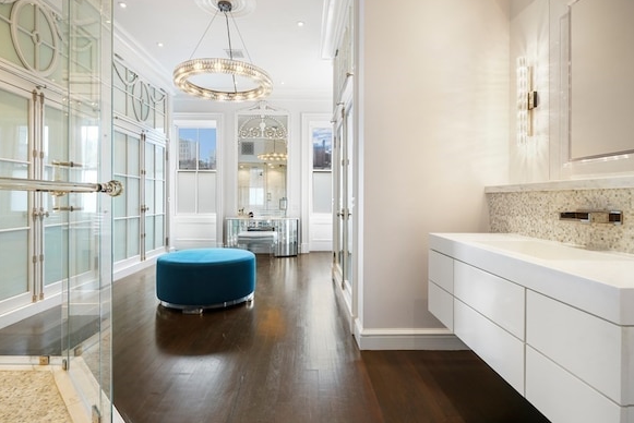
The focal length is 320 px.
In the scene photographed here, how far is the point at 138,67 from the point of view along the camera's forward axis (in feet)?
16.0

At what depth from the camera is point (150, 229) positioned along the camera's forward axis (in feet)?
17.7

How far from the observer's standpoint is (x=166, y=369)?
213cm

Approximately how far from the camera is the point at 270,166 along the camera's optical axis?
6899 millimetres

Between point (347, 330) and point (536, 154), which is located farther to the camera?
point (347, 330)

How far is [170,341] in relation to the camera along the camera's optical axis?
255 centimetres

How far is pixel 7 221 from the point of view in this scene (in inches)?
113

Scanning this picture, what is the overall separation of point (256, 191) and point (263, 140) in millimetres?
1119

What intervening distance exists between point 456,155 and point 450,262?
37.2 inches

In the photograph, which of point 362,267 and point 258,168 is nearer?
point 362,267

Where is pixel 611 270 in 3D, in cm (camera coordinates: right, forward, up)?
(99, 110, -20)

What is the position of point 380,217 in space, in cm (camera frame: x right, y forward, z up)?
(48, 243, -4)

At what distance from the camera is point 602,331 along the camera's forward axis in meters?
0.93

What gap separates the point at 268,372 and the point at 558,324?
1643 mm

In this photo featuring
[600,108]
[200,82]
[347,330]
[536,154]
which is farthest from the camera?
[200,82]

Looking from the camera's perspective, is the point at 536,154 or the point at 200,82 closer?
the point at 536,154

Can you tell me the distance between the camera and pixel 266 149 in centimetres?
686

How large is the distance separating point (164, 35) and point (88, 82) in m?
3.24

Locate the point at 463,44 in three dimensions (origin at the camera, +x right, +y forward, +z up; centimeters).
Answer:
(112, 244, 129)

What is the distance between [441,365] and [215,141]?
613 centimetres

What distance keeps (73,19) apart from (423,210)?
2.60m

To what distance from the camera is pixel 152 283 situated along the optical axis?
14.1 ft

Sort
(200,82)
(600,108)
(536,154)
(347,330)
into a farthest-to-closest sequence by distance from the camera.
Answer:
(200,82) → (347,330) → (536,154) → (600,108)
